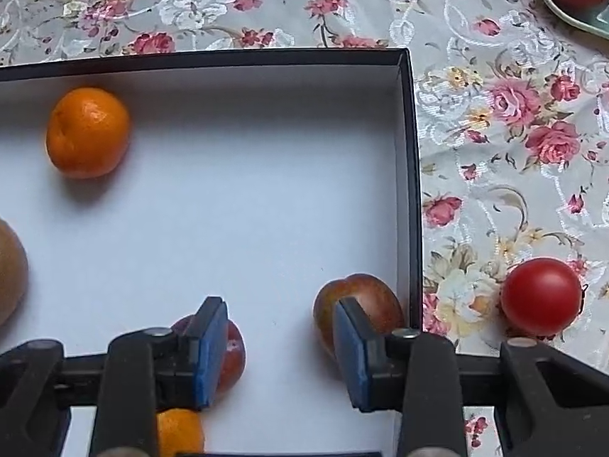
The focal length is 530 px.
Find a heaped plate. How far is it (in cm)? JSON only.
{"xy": [607, 23], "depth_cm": 24.6}
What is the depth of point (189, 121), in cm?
25.1
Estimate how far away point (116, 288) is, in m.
0.234
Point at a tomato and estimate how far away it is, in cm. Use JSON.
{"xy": [541, 296], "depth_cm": 19.3}
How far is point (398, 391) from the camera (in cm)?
8.9
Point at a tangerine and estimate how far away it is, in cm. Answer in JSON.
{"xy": [87, 132], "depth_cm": 22.2}
